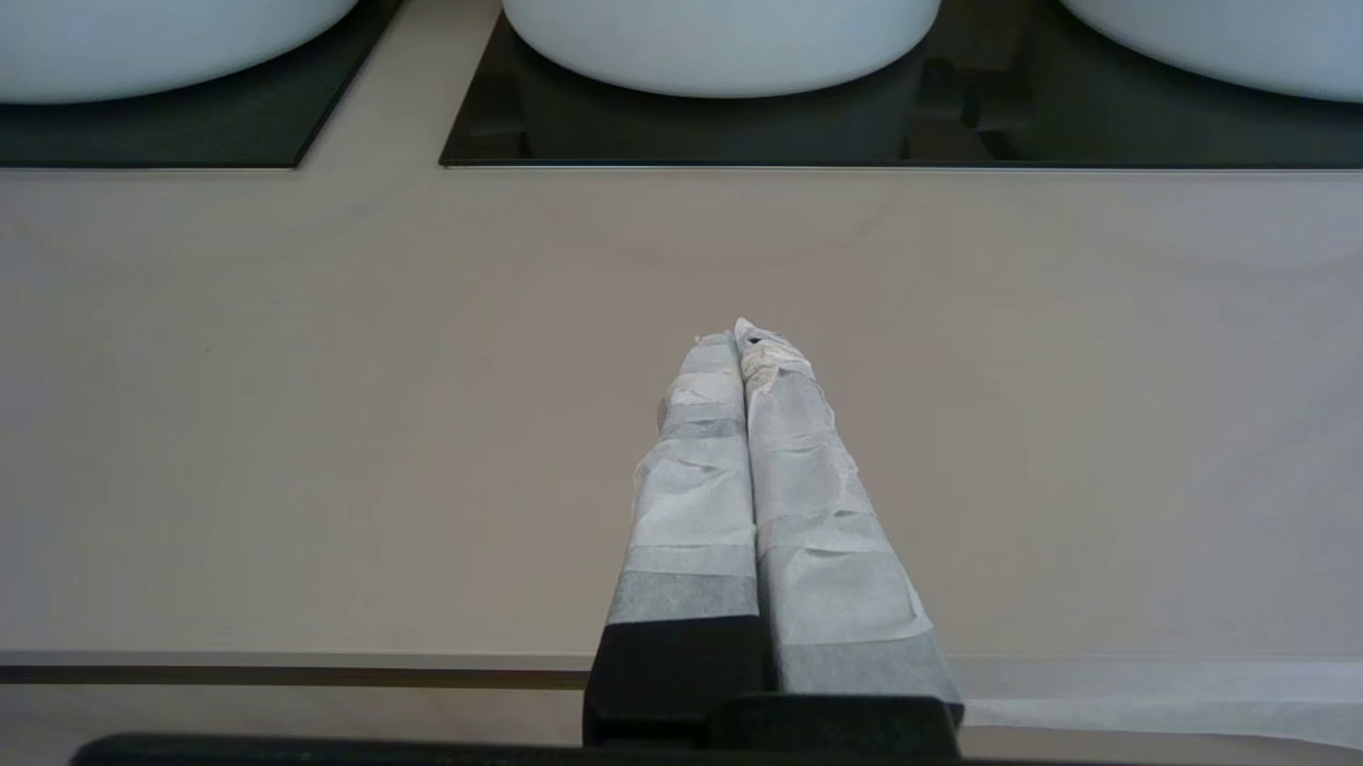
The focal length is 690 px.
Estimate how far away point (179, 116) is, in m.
0.40
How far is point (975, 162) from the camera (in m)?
0.35
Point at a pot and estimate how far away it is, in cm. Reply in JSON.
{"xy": [711, 49], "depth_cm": 38.0}
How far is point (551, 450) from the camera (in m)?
0.25
